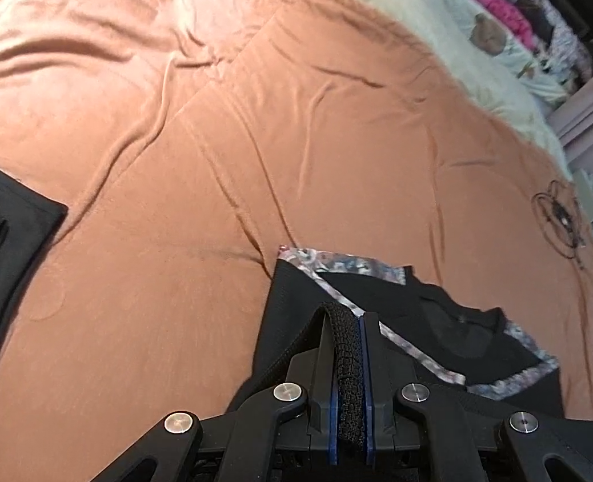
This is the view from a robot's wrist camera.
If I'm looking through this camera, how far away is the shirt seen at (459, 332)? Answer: 39.8 cm
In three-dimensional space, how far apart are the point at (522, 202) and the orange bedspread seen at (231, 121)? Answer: 66.2 cm
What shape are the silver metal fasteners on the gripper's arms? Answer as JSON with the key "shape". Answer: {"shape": "round"}
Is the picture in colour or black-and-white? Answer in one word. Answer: Colour
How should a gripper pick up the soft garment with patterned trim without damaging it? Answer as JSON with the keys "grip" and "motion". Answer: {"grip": "pinch a fold of the fabric gently", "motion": "lift slowly without tugging"}
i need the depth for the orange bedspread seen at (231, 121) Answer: 41.4 cm
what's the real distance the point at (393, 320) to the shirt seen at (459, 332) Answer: 11.0 cm
